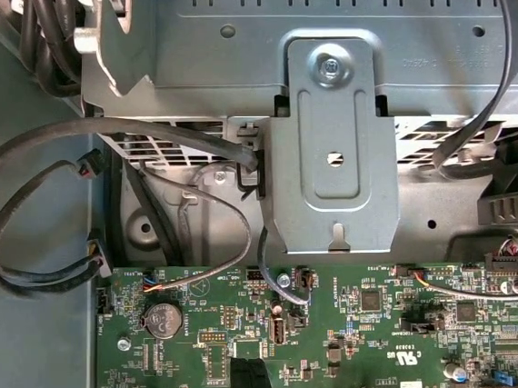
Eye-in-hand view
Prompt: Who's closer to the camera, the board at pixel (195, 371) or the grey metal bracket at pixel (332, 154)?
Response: the grey metal bracket

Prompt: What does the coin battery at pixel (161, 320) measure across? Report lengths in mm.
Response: 21 mm

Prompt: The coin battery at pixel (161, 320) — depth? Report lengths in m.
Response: 0.205 m

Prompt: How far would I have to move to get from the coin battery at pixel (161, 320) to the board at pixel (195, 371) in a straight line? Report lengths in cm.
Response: 3.7 cm

